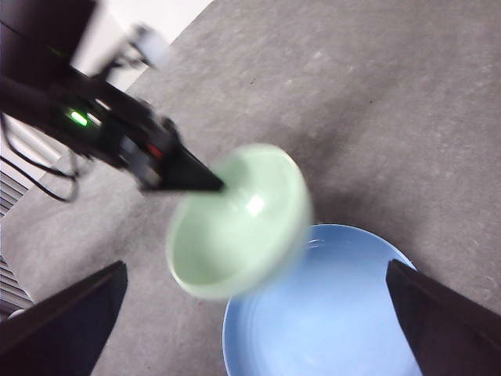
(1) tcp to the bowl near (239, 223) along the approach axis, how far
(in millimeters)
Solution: About 212 mm along the axis.
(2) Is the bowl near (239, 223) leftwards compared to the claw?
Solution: yep
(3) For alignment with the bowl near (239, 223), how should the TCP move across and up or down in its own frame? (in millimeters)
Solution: The in-plane displacement from the gripper axis to the bowl near (239, 223) amounts to 18 mm left and 90 mm down.
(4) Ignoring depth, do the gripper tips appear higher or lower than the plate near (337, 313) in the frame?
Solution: In the frame, the gripper tips appear higher than the plate near (337, 313).
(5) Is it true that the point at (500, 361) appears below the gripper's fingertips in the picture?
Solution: Yep.
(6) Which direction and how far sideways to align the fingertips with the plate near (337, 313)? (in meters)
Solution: 0.079 m right to line up with the plate near (337, 313).
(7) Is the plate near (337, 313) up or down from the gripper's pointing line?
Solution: To aim directly at the plate near (337, 313), the end effector must shift, in its own frame, down.
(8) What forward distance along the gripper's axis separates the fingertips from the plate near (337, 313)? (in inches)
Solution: Roughly 6.8 in.
